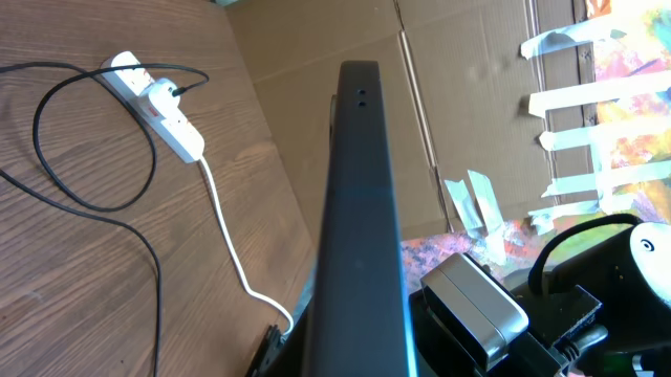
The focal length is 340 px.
How far off is the cardboard wall seen at (314,72) from whoever took this picture?
=> 94.7 centimeters.
what is distance between the surface at (48,167) and the surface at (623,190)
=> 124.0 centimeters.
Can the camera see the white plug right now? True or false?
=> True.
Along the viewing direction, how far away is the surface at (404,175)?
=> 100.5 centimeters.
